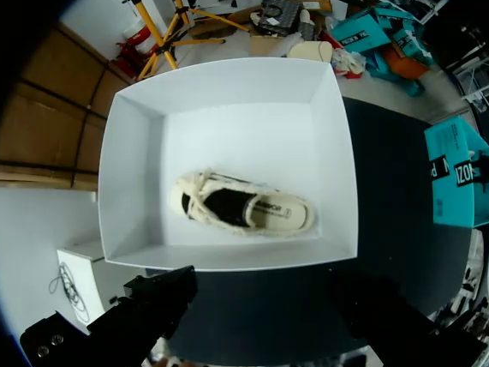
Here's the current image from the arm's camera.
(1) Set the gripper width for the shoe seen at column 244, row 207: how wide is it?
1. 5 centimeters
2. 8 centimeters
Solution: 2. 8 centimeters
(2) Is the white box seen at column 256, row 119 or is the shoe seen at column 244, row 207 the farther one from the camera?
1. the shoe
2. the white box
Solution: 2. the white box
